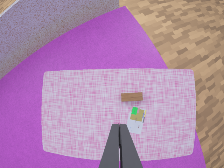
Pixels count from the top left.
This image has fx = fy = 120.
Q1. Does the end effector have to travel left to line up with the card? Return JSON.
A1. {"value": false}

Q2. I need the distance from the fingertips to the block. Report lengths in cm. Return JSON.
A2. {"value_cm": 27.4}

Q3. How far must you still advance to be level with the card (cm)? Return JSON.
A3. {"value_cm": 16.8}

